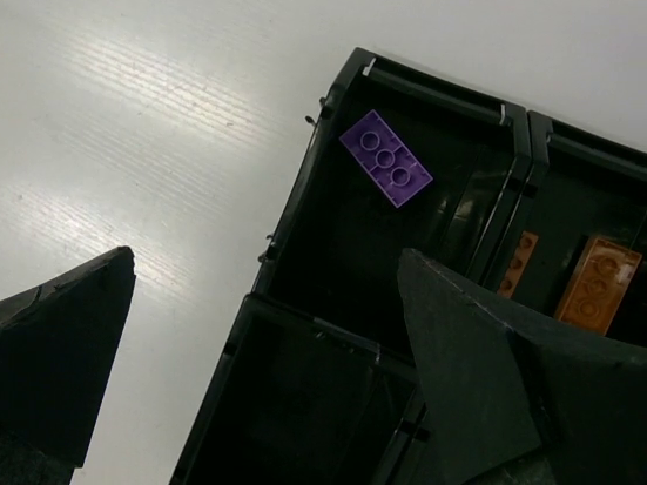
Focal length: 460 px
Depth-wise, along the approach, the purple plate at pixel (388, 157) lies in front of the fingers by 5.9 inches.
The forward distance from the fingertips along the gripper's axis to the containers at pixel (348, 251) is 4.4 inches.
To be in line with the purple plate at pixel (388, 157), the fingertips should slide 3.1 inches to the right.
